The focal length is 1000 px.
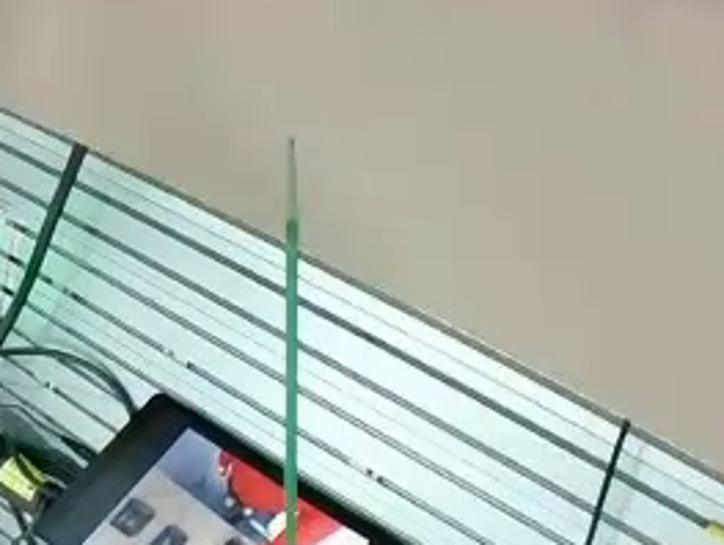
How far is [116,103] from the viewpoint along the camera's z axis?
21.06 inches

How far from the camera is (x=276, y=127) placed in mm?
489

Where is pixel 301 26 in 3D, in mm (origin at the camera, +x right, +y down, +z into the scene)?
(-28, -121, 473)

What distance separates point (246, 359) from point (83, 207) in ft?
0.590

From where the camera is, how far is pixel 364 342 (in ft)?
2.110

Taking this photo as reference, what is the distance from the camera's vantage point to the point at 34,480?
771 mm

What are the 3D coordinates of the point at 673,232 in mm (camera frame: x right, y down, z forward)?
(133, -19, 407)

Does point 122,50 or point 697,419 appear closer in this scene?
point 697,419

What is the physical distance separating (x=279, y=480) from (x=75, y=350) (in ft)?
0.706

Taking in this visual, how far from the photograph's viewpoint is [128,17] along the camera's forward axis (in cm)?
52.1

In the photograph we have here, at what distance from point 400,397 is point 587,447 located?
0.129 metres

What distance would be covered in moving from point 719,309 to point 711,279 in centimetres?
1.3

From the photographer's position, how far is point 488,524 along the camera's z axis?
622 mm

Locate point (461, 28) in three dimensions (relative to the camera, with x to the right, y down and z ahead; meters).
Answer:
(0.046, -0.110, 0.436)

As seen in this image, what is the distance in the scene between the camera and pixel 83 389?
0.778 m

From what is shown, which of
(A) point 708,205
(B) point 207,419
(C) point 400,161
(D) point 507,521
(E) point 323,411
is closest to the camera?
(A) point 708,205

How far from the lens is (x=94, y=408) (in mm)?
774

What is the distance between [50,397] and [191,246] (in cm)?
21.4

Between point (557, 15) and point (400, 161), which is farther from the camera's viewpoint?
point (400, 161)

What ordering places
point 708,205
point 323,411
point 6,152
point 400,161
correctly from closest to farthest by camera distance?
point 708,205 → point 400,161 → point 323,411 → point 6,152

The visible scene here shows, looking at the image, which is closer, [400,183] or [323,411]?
[400,183]

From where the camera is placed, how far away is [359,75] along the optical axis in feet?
1.520

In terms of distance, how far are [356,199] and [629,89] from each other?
0.467 ft
